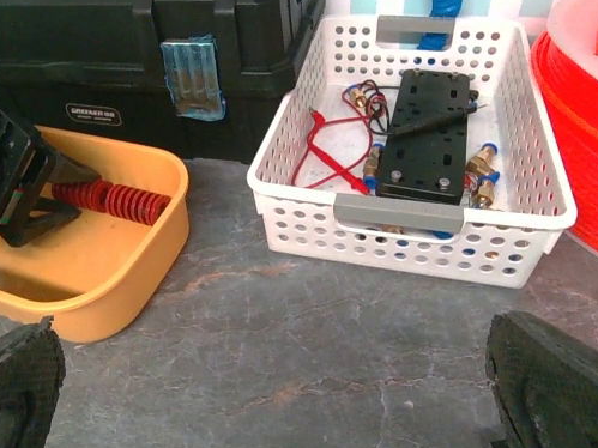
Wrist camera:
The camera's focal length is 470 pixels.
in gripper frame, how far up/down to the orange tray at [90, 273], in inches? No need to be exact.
7 in down.
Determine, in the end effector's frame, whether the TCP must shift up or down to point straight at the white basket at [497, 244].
Down.
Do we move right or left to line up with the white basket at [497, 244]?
Right.
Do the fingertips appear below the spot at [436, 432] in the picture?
No.
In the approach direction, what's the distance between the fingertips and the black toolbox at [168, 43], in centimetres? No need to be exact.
31 cm.
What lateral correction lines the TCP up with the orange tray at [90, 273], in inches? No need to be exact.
6 in left.
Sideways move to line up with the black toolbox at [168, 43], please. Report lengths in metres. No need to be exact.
0.08 m left.
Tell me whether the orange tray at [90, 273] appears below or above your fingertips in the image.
Above.
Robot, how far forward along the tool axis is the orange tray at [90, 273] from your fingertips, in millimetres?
233 mm.
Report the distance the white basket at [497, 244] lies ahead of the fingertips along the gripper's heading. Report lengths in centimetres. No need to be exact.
18 cm.
